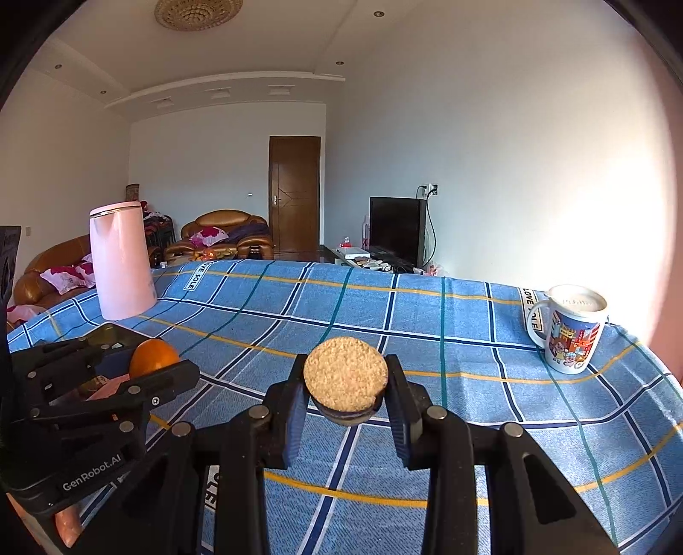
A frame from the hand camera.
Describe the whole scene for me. A black two-jawed gripper holds a small round object with a speckled tan top over a table covered in a blue plaid cloth. A tall pink container, a round orange item and a white mug with a colourful print are also at the table. Behind it is a living room with brown leather sofas, a wooden door and a dark television.
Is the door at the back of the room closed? Yes, it's closed.
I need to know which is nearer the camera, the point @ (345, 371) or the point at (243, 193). The point @ (345, 371)
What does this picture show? It shows a robotic gripper holding a small round object with a cork-like top above a table with a blue checked cloth, in a living room.
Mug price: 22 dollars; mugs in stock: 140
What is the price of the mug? The mug's price is 22 dollars.
